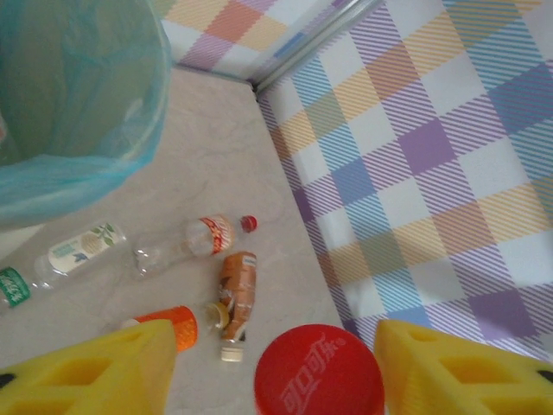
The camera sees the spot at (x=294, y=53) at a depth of 81 centimeters.
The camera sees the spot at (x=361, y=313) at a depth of 82 centimeters.
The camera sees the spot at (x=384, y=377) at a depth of 9 centimeters.
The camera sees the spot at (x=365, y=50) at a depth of 73 centimeters.
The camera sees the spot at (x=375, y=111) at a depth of 74 centimeters.
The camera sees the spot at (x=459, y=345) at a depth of 7 centimeters.
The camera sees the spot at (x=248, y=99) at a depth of 82 centimeters.
